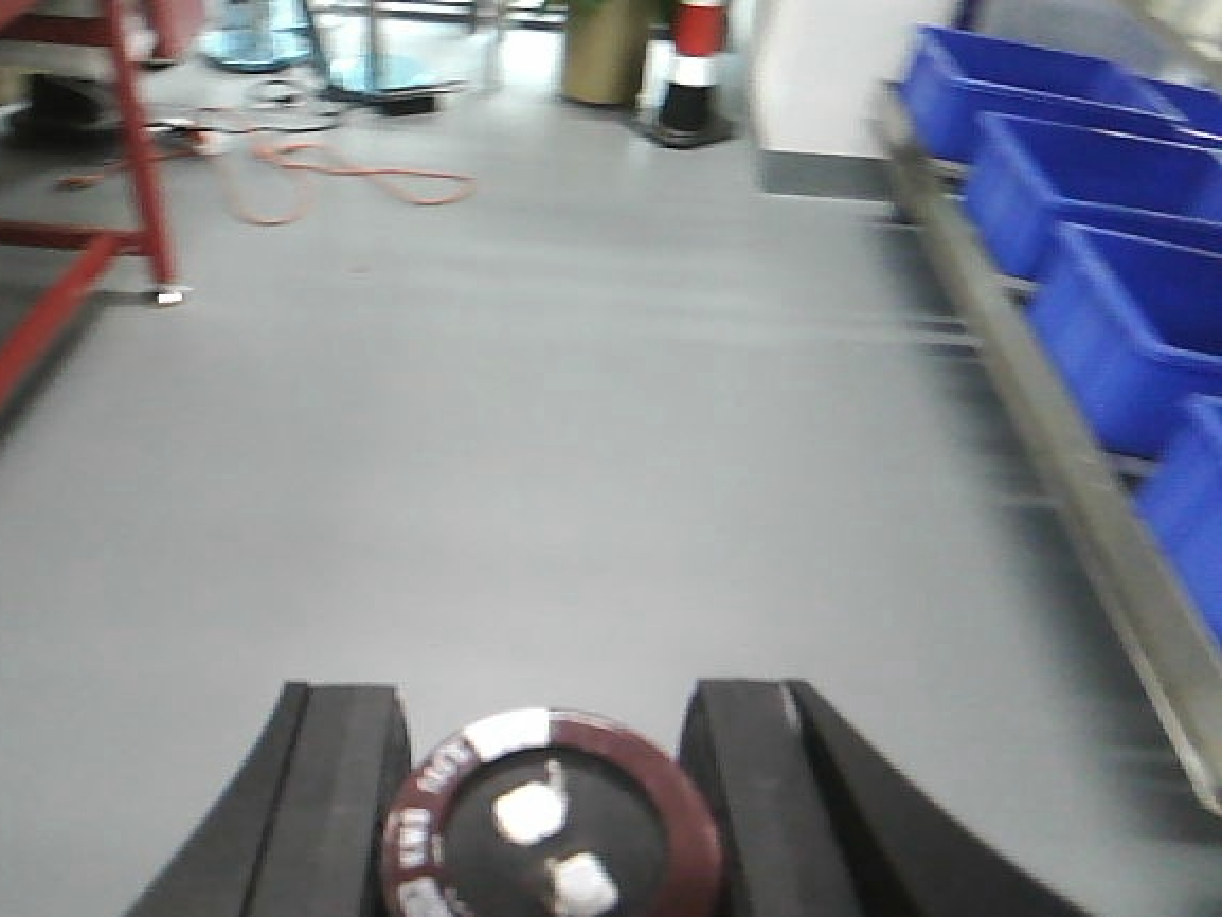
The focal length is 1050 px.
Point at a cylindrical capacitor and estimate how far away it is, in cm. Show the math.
Location: (551, 867)
Opposite edges: (382, 862), (721, 862)
Apparent size = 721 - 382 = 339 px
Real size: about 3.2 cm
Distance from the camera = focal length * real size / apparent size = 1050 * 3.2 / 339 = 9.9 cm
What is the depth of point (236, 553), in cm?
165.2
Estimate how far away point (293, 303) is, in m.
2.266
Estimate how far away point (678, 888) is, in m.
0.098
